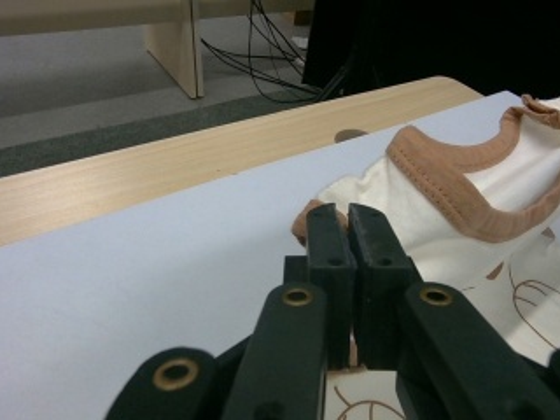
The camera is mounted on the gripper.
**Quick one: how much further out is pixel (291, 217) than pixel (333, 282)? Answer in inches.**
8.2 inches.

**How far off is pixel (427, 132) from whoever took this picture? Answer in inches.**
15.3 inches.

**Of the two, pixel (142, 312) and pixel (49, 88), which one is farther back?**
Pixel (49, 88).

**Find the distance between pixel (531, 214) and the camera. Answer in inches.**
6.2 inches.

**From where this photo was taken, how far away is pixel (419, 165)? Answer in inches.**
5.5 inches.

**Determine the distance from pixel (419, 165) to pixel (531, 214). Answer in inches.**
2.5 inches.

